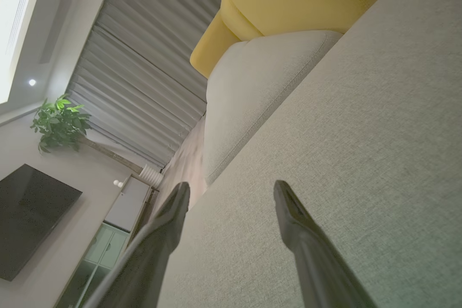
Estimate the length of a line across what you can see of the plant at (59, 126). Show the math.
Actual size: about 81.5 cm
Opposite edges: (45, 152), (72, 103)
Size in the image = sqrt((72 - 45)^2 + (152 - 103)^2) = 56 px
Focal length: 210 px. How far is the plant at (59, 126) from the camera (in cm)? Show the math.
Depth = focal length * actual size / size in the image = 210 * 81.5 / 56 = 305.6 cm
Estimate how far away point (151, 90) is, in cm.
354.2
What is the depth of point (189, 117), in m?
3.793
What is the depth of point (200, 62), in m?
2.590
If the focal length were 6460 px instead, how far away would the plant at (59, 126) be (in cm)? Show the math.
Depth = focal length * actual size / size in the image = 6460 * 81.5 / 56 = 9401.6 cm
